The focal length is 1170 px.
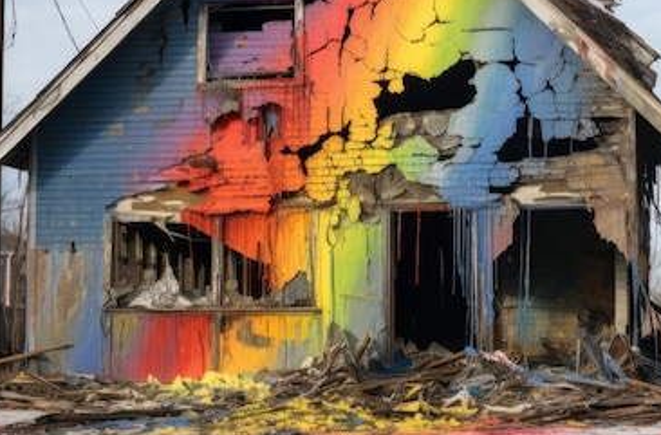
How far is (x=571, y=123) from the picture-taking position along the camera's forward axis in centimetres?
1521

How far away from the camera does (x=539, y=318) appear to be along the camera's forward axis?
18.4 meters

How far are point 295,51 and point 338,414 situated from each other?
5.66 m

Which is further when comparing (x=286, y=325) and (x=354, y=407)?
(x=286, y=325)

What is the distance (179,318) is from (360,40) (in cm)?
458

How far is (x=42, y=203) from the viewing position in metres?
17.0

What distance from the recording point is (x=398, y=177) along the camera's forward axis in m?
15.8

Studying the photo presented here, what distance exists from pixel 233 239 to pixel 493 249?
11.8ft

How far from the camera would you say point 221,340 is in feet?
53.1

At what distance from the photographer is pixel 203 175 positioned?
16.4 m

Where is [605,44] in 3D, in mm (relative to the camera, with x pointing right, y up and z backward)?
(3835, 2417, -16073)

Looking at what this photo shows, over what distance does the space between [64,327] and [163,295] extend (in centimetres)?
144

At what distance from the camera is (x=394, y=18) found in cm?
1589

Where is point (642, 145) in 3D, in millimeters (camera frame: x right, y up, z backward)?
(4505, 1044, -16687)

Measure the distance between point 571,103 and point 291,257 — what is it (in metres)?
4.31

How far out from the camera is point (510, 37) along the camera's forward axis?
1548cm

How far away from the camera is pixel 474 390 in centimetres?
1380

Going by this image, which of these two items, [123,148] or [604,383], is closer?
[604,383]

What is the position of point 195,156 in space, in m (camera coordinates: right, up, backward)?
(-1.86, 0.86, -16.41)

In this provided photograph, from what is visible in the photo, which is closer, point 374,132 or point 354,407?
point 354,407

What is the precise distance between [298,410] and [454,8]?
5.98m
